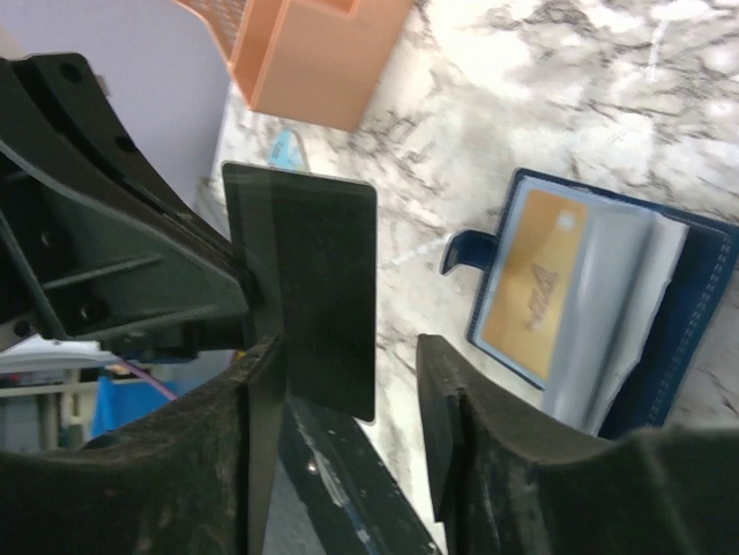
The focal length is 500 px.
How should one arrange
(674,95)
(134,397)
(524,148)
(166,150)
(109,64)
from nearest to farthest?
(674,95) < (524,148) < (109,64) < (166,150) < (134,397)

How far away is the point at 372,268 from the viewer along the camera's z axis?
147 millimetres

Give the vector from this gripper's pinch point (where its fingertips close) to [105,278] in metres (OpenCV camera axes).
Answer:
(-0.093, -0.019, 0.037)

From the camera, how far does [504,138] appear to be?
281 mm

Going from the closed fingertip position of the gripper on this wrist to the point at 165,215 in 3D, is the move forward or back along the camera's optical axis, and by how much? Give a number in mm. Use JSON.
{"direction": "forward", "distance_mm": 24}

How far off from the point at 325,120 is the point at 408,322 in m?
0.168

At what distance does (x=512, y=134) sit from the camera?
27.6 centimetres

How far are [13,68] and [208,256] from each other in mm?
97

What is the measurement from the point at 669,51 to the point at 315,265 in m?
0.179

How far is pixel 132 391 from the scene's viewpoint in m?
0.751

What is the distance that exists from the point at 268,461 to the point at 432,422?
0.040 m

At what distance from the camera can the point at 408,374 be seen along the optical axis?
34.7 centimetres

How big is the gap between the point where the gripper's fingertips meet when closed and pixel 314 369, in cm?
3.0

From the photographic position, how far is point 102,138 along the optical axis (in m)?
0.184

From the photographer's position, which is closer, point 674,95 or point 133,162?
point 133,162

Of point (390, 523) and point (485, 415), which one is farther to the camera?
point (390, 523)

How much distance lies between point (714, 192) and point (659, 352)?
6.7 cm

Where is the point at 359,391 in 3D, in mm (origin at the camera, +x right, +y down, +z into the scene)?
(-3, 38, 169)

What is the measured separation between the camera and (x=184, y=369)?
67.9 cm

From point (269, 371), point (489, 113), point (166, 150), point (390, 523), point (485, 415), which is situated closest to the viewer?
point (485, 415)

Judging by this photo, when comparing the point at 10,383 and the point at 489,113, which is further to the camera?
the point at 10,383

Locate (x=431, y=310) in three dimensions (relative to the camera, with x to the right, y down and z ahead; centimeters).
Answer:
(4.1, 2.2, 32.9)

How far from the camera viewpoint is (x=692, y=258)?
0.196 meters

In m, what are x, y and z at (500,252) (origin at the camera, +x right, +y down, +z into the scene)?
(0.070, -0.013, 0.267)

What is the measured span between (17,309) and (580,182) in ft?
0.809

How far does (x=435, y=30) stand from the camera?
32.9 cm

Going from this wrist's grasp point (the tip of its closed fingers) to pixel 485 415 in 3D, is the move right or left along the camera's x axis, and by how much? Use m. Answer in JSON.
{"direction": "right", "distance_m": 0.024}
